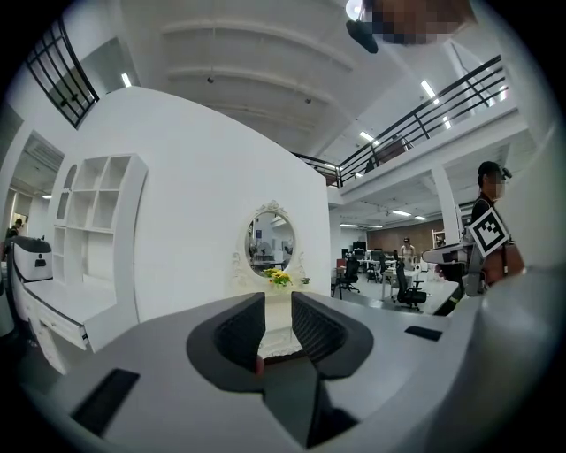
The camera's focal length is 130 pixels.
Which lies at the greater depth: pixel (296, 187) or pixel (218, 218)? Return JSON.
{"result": "pixel (296, 187)"}

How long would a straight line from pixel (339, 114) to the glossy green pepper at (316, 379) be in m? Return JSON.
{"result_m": null}

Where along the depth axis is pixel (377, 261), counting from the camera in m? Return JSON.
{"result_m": 4.59}

